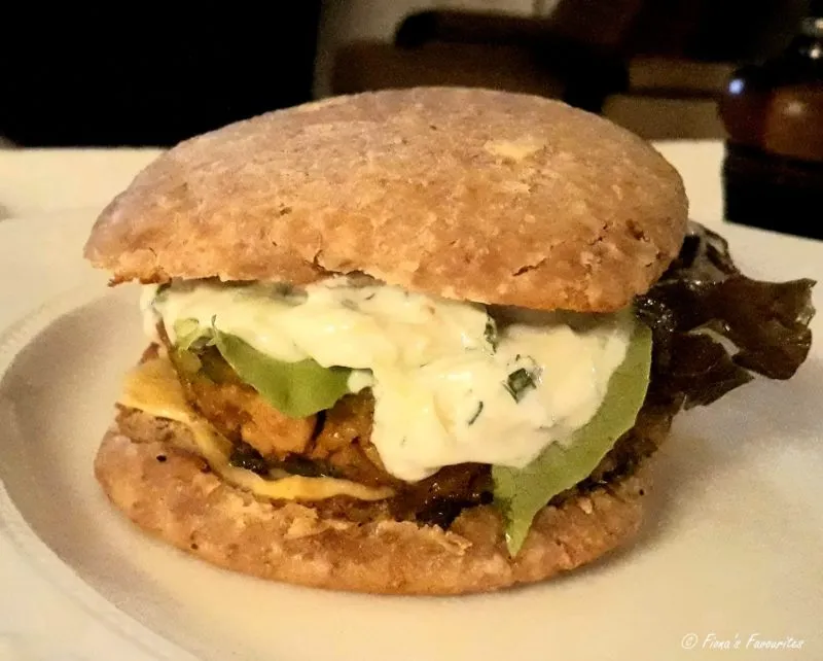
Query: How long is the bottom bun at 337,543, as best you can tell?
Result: 10 cm
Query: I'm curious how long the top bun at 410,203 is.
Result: 10 cm
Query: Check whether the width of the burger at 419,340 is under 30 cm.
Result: yep
